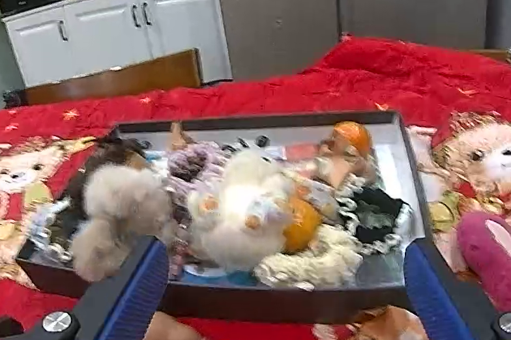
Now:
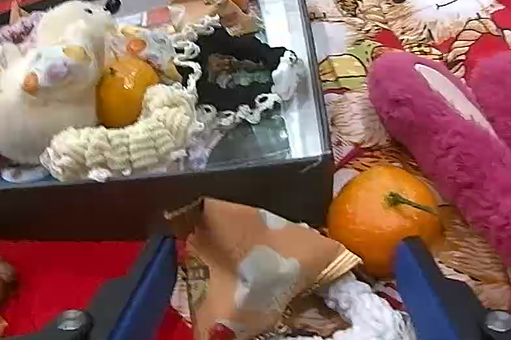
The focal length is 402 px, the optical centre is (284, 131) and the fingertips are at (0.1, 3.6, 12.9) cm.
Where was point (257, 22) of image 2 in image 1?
[374, 170]
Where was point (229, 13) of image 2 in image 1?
[360, 167]
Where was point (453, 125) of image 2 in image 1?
[506, 264]
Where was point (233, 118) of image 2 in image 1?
[370, 248]
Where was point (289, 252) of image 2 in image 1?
[419, 331]
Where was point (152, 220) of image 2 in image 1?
[323, 313]
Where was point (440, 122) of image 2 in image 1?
[499, 261]
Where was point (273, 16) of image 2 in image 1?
[384, 163]
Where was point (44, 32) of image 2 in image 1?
[236, 172]
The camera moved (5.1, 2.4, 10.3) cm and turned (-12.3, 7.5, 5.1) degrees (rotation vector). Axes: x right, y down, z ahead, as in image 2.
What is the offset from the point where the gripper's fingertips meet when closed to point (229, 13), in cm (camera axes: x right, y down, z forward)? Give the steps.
Same point in image 1: (360, 167)
Lens distortion: small
Corrected for the turn = (360, 167) rotated by (12.3, -7.5, -5.1) degrees = (306, 76)
Disparity in x = 306 - 229 = 77 px
Pixels from centre = 306 - 284 = 22 px
Depth = (focal length × move right - pixels from centre × move ahead) / disparity = (402 × 5.1 - 22 × 10.3) / 77 = (2050.2 - 226.6) / 77 = 1823.6 / 77 = 23.7 cm
Right of the camera ≈ -3.4 cm
Down from the camera ≈ -7.2 cm
Offset = (right, down, depth) - fingertips = (-3.4, -7.2, 23.7) - (0.1, 3.6, 12.9) = (-3.5, -10.8, 10.8) cm
Would closing now pinch that exact spot? no
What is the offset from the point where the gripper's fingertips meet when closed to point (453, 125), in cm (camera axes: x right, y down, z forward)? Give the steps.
Same point in image 1: (506, 264)
Lens distortion: too large to triangulate
Depth ≈ 13.6 cm
Right of the camera ≈ 6.1 cm
Down from the camera ≈ -0.2 cm
Offset = (right, down, depth) - fingertips = (6.1, -0.2, 13.6) - (0.1, 3.6, 12.9) = (6.0, -3.8, 0.7) cm
Would closing now pinch that exact spot? no
